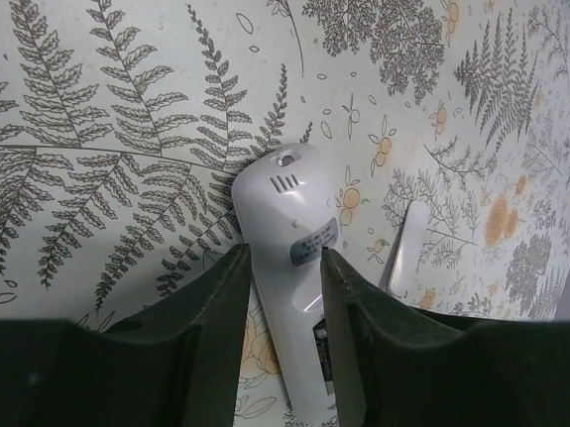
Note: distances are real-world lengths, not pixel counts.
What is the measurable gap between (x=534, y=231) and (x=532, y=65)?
0.193 meters

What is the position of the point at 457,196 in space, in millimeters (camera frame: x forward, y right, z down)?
(282, 126, -12)

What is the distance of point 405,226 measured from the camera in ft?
0.781

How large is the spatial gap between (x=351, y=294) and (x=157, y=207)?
73 millimetres

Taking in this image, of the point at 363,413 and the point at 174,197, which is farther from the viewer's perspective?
the point at 174,197

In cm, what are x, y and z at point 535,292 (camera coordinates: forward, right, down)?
(49.1, 32.1, 10.1)

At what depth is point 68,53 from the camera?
0.345ft

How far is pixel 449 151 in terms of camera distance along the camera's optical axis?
0.848ft

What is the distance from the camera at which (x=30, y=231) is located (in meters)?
0.109

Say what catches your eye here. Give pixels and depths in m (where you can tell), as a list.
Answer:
- white remote control [282,196]: 0.142 m
- dark battery [322,350]
- loose white battery cover [405,246]: 0.241 m

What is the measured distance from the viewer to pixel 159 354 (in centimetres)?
4.4

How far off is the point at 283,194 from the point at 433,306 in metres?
0.208

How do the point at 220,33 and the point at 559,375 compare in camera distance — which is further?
the point at 220,33

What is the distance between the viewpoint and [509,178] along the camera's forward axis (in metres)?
0.344

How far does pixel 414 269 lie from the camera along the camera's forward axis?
0.253 metres

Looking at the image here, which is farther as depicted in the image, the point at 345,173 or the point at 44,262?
the point at 345,173

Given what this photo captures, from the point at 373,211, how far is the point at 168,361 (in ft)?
0.592

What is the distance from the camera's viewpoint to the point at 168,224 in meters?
0.136
